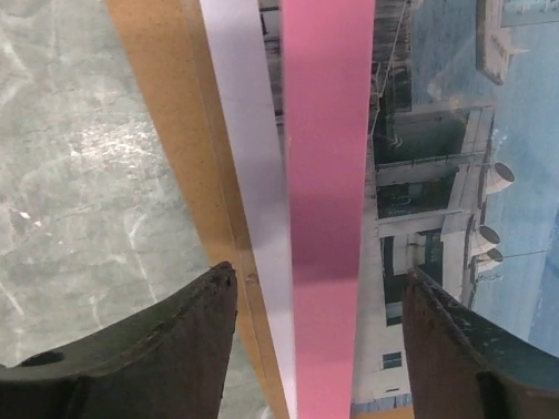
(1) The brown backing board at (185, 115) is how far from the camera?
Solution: It's about 141 mm away.
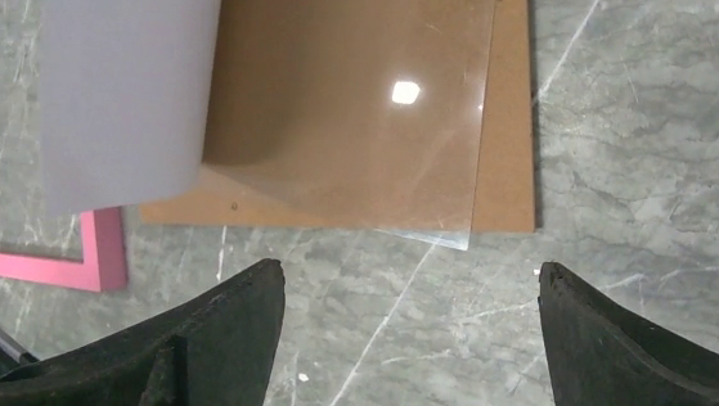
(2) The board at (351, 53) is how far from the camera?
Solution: It's about 303 mm away.
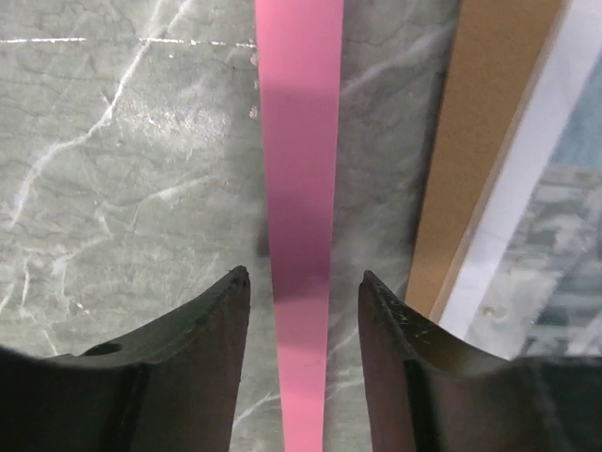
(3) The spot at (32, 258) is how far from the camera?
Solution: It's about 165 mm away.
